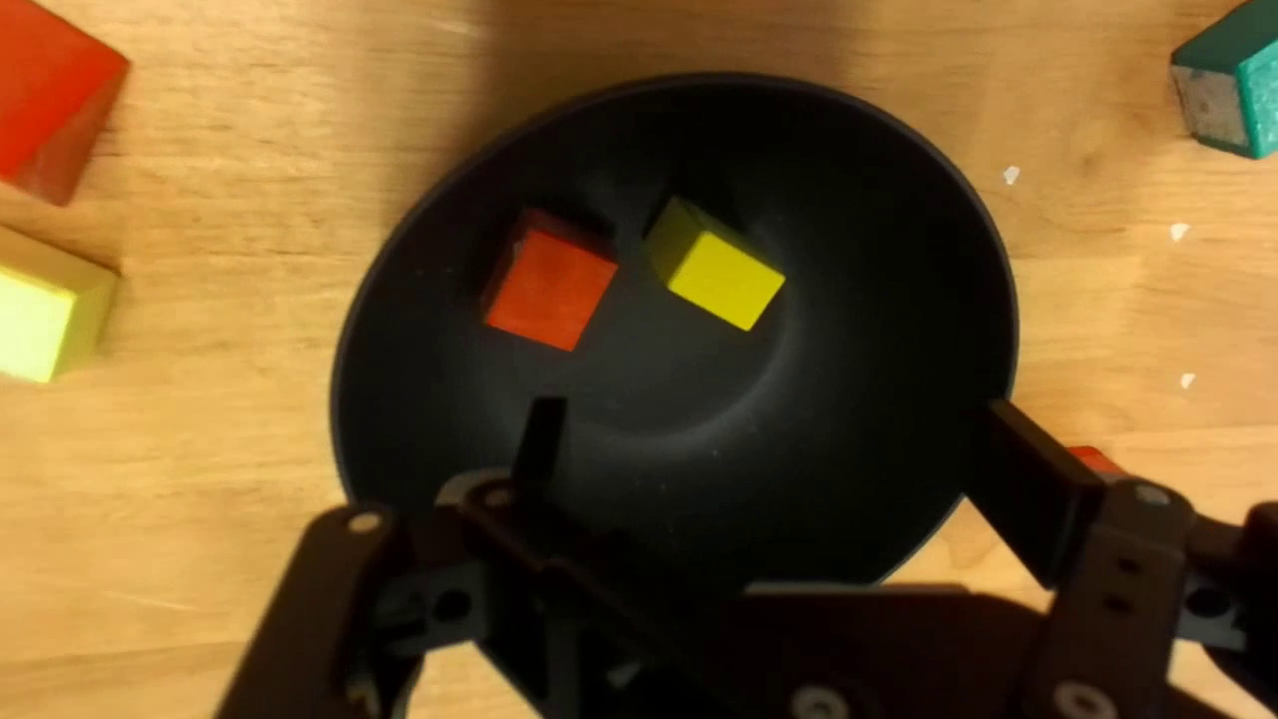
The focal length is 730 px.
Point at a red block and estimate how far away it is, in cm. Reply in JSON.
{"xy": [554, 288], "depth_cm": 20.2}
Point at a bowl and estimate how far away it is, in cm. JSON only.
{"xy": [870, 300], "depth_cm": 21.7}
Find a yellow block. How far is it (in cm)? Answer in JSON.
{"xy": [721, 278], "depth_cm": 19.3}
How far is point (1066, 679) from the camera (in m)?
0.071
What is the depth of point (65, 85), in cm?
16.8
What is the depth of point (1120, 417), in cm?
29.7
